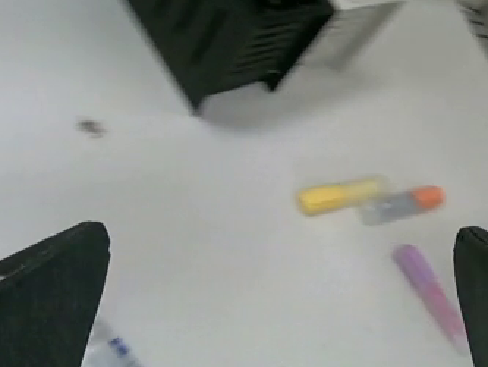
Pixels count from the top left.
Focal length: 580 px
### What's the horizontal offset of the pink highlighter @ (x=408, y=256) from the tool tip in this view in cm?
Right 11.3 cm

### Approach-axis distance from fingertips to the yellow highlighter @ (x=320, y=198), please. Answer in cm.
24.5 cm

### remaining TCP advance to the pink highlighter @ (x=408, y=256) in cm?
21.6 cm

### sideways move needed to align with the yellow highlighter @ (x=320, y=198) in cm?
Right 2.5 cm

